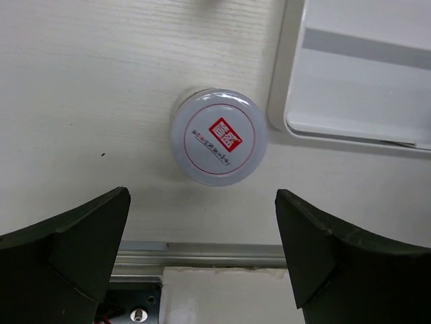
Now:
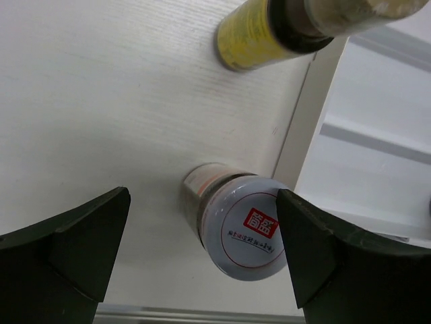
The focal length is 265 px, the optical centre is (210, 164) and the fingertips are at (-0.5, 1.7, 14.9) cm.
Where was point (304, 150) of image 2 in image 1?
[290, 64]
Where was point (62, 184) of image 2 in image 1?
[70, 125]
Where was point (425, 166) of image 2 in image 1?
[424, 73]
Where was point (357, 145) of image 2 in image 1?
[349, 57]
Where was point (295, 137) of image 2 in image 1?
[283, 52]
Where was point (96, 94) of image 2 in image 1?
[89, 33]
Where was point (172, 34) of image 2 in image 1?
out of view
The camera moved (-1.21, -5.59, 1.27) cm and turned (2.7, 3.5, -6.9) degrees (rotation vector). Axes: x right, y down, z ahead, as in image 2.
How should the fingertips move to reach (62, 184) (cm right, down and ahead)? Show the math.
In image 1: (70, 125)
Lens distortion: small
With the camera's turn undone = (70, 125) rotated by (-2.7, -3.5, 6.9) degrees = (55, 119)
Disparity in y = 119 − 184 = -65 px
Pixels from centre = 119 − 164 = -45 px
Depth = (focal length × move down − pixels from centre × move ahead) / disparity = (265 × (-5.59) − (-45) × 1.27) / (-65) = (-1481.35 − (-57.15)) / (-65) = -1424.2 / (-65) = 21.9 cm
Right of the camera = (x − centre x) × depth / focal length = (62 − 210) × 21.9 / 265 = -12.2 cm
Down from the camera = (y − centre y) × depth / focal length = (184 − 164) × 21.9 / 265 = 1.7 cm
From the fingertips = (right, down, depth) − fingertips = (-12.2, 1.7, 21.9) − (-0.5, 1.7, 14.9) = (-11.7, 0.0, 7.0) cm
Between the fingers? no
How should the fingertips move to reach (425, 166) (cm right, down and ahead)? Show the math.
In image 1: (424, 73)
Lens distortion: small
With the camera's turn undone = (424, 73) rotated by (-2.7, -3.5, 6.9) degrees = (404, 114)
Disparity in y = 114 − 166 = -52 px
Pixels from centre = 114 − 164 = -50 px
Depth = (focal length × move down − pixels from centre × move ahead) / disparity = (265 × (-5.59) − (-50) × 1.27) / (-52) = (-1481.35 − (-63.5)) / (-52) = -1417.85 / (-52) = 27.3 cm
Right of the camera ≈ 22.5 cm
Down from the camera ≈ 0.2 cm
From the fingertips = (right, down, depth) − fingertips = (22.5, 0.2, 27.3) − (-0.5, 1.7, 14.9) = (23.0, -1.5, 12.4) cm
Between the fingers? no
